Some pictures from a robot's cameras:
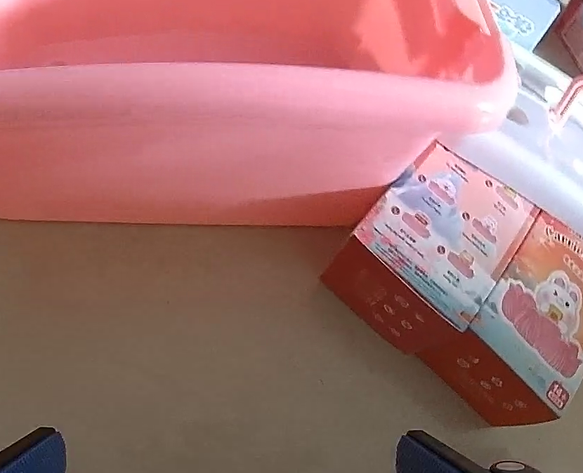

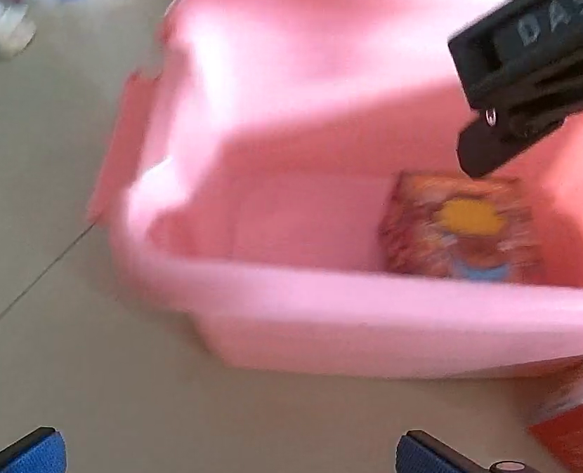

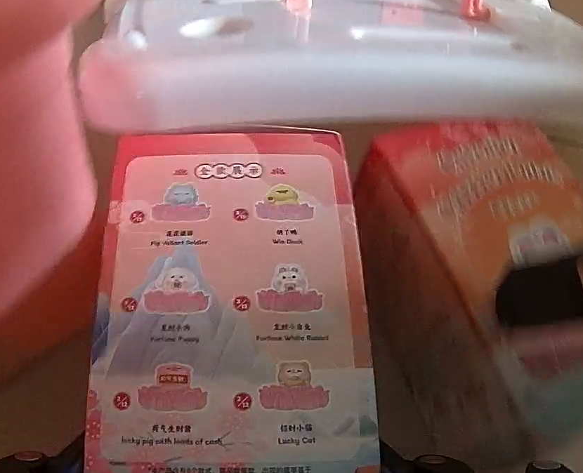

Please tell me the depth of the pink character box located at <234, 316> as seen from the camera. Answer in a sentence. In camera coordinates, the pink character box located at <234, 316> has a depth of 120 mm.
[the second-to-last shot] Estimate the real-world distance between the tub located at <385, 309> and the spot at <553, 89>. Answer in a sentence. The straight-line distance between the tub located at <385, 309> and the spot at <553, 89> is 91 mm.
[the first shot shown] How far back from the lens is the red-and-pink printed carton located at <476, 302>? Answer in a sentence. Seen from the camera, the red-and-pink printed carton located at <476, 302> lies at a depth of 238 mm.
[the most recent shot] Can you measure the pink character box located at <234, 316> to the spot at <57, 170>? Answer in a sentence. The real-world distance between the pink character box located at <234, 316> and the spot at <57, 170> is approximately 54 mm.
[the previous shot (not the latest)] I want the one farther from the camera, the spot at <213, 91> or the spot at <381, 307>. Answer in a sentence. Seen from the camera, of the spot at <213, 91> and the spot at <381, 307> the further one is the spot at <213, 91>.
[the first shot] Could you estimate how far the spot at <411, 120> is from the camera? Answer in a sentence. The camera is separated from the spot at <411, 120> by 171 mm.
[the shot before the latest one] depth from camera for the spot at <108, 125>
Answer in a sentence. The spot at <108, 125> sits 416 mm from the camera.
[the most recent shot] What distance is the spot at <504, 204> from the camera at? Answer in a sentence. Measured from the camera, the spot at <504, 204> is 151 mm away.
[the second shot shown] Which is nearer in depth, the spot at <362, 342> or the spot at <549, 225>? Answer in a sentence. Out of the spot at <362, 342> and the spot at <549, 225>, closest to the camera is the spot at <362, 342>.
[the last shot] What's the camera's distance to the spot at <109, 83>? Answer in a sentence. The photo places the spot at <109, 83> at a depth of 154 mm.
